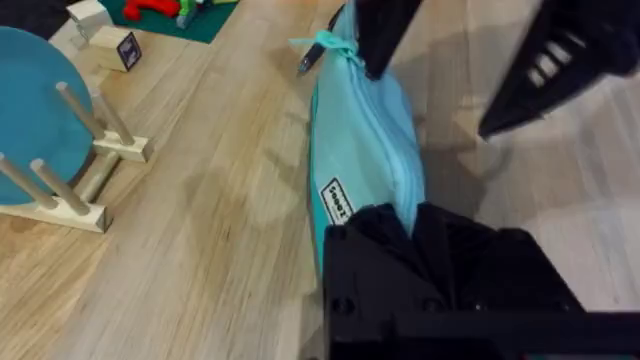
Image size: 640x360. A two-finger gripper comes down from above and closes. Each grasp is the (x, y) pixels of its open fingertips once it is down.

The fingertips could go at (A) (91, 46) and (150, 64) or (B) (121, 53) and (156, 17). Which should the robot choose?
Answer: A

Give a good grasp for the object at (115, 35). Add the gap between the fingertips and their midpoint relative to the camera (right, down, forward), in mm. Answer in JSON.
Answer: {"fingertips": [[103, 74], [140, 39]], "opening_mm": 60, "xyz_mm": [-197, -129, 369]}

